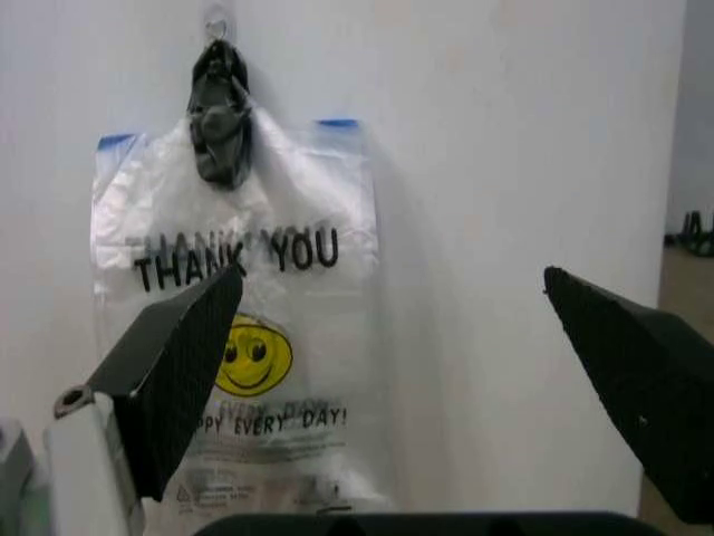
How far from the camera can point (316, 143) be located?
0.387m

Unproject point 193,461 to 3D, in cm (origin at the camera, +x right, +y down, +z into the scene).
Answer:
(-18.5, 16.6, 41.7)

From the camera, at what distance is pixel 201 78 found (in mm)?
395

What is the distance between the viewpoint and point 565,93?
39.8 centimetres

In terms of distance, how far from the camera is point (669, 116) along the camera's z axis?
1.300 feet

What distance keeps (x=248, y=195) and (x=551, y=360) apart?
0.390 m

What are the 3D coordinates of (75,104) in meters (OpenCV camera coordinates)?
(-0.331, -0.148, 0.427)

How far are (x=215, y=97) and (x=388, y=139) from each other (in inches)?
7.56

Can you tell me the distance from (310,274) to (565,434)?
35.8 centimetres

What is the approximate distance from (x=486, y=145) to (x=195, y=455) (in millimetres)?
428

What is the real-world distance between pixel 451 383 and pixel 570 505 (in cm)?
20.4

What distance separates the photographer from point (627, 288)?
426 mm

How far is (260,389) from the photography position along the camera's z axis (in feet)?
1.314

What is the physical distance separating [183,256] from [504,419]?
1.366 ft

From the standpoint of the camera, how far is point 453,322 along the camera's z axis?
44.1cm

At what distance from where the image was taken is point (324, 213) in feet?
1.236

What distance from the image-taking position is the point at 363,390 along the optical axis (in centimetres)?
39.6

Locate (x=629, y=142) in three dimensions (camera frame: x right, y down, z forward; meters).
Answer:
(0.313, -0.108, 0.403)
